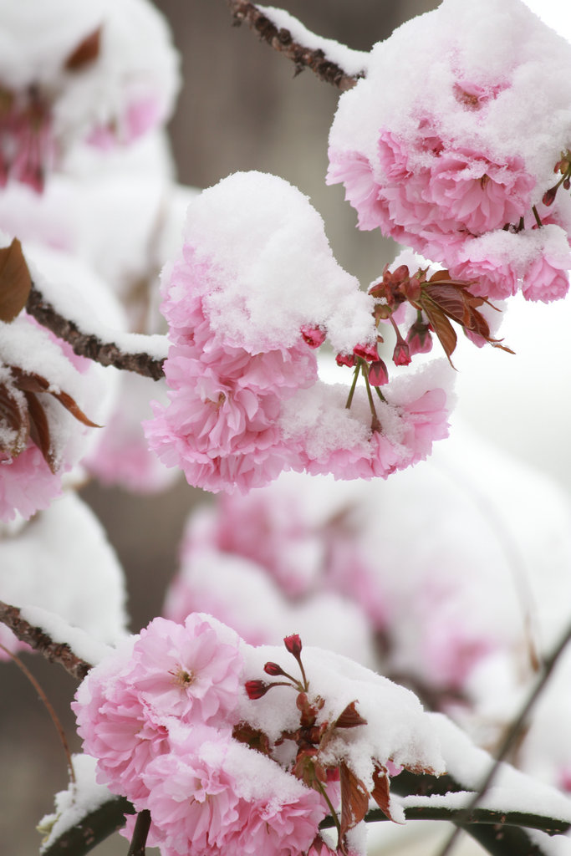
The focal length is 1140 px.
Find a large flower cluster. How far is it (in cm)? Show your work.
Location: (274, 348)
Endpoints: (205, 191), (335, 476)
Span in pixels = √((335 - 205)² + (476 - 191)²) = 313 px
Real span ≈ 13.5 cm
Depth = focal length · real span / span in pixels = 1140 · 13.5 / 313 = 49.2 cm
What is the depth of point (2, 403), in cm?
57.3
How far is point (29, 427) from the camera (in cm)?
57.9
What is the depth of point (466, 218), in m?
0.478
